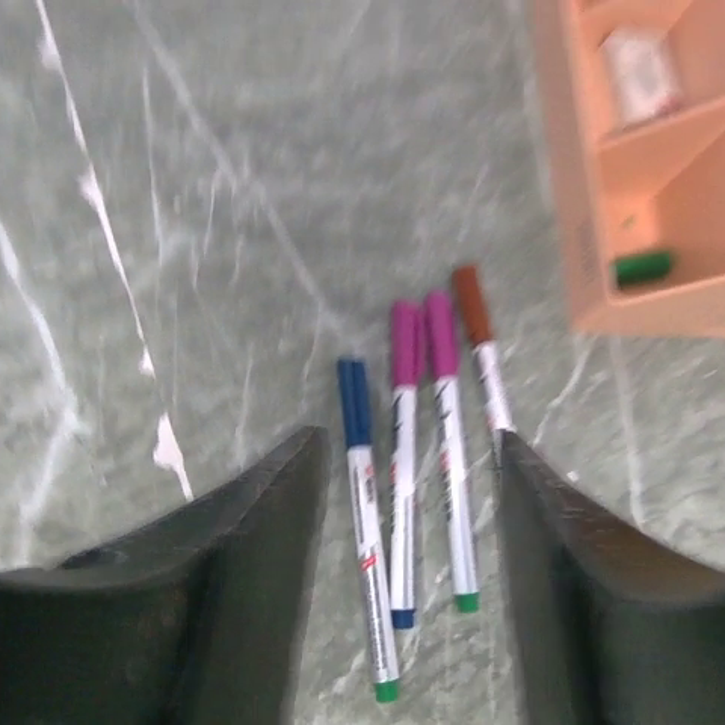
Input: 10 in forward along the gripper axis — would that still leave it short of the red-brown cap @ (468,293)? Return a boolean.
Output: false
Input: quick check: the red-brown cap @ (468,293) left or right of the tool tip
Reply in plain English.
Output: With respect to the fingers, the red-brown cap @ (468,293) is located on the right.
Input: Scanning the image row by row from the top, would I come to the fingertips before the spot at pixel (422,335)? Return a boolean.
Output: False.
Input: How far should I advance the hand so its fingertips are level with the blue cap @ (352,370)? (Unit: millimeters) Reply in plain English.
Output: Along where the gripper points, the separation between its tips and the blue cap @ (352,370) is 96 mm.
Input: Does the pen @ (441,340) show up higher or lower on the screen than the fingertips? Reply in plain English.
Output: The pen @ (441,340) is higher in the picture.
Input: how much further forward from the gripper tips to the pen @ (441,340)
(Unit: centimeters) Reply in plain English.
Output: The along-axis distance from the fingertips to the pen @ (441,340) works out to 11.8 cm.
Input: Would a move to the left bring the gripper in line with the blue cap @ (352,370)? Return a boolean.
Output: true
